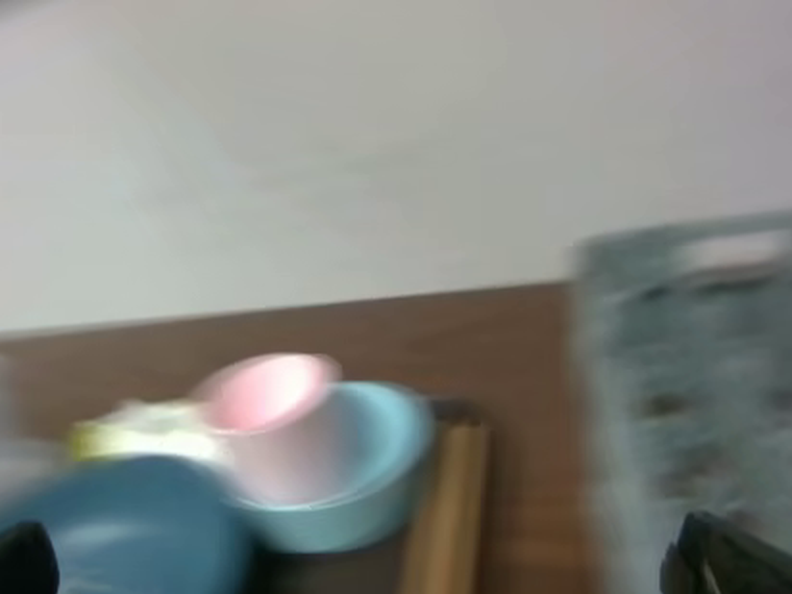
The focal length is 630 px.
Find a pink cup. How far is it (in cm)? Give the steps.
Pixel: (277, 381)
Edge pixels: (267, 356), (272, 502)
Size in the image = sqrt((272 - 267)^2 + (502 - 356)^2) = 146 px
Physical size ≈ 8.7 cm
Depth = focal length * physical size / size in the image = 630 * 8.7 / 146 = 37.5 cm
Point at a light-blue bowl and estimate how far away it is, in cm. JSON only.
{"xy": [339, 525], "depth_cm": 33.5}
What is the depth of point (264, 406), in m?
0.361
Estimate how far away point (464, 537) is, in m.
0.336
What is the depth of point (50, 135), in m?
0.663
